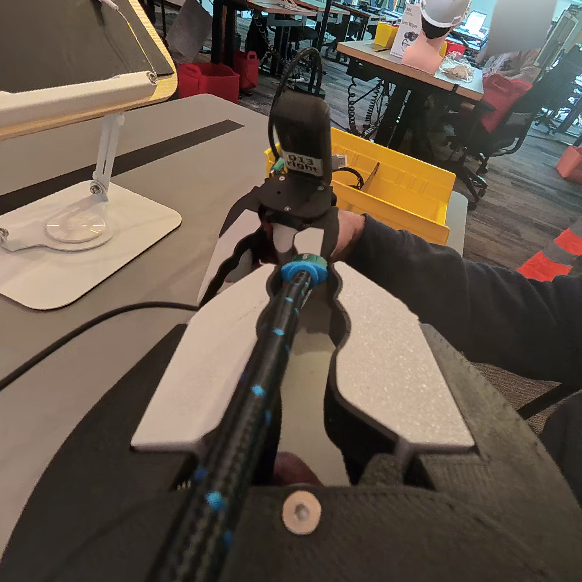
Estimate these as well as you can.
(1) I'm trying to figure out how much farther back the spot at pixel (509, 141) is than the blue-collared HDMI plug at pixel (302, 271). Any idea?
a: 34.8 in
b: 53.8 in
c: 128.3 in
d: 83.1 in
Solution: d
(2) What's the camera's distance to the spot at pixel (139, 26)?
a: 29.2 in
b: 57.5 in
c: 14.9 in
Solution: c
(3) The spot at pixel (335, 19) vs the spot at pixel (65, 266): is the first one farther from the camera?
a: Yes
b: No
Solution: a
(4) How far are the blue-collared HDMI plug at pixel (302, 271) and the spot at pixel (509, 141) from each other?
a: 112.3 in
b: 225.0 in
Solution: a
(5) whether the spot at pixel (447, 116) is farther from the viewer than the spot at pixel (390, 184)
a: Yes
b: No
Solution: a
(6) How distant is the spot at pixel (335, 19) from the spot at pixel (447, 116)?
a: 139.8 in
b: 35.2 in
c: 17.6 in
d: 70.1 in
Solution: a
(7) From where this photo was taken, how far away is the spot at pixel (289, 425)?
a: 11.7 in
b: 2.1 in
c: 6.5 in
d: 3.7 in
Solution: a
